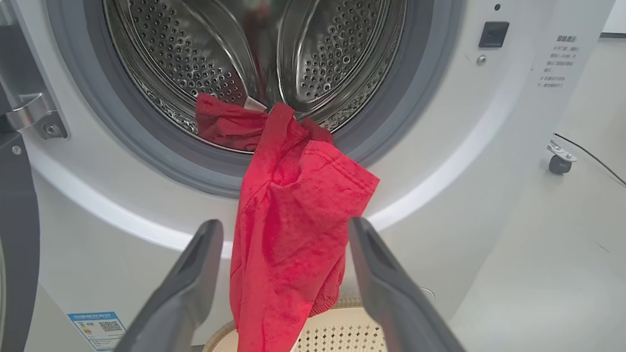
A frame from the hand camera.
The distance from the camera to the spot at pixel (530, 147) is 34 cm.
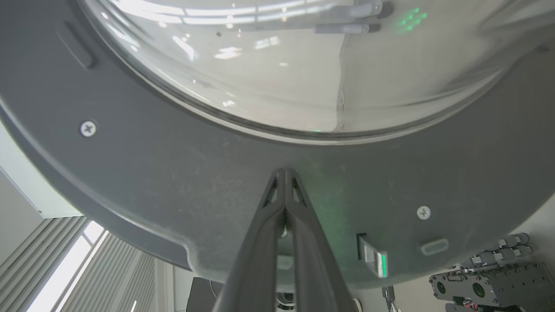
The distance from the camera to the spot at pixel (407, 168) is 14 cm.
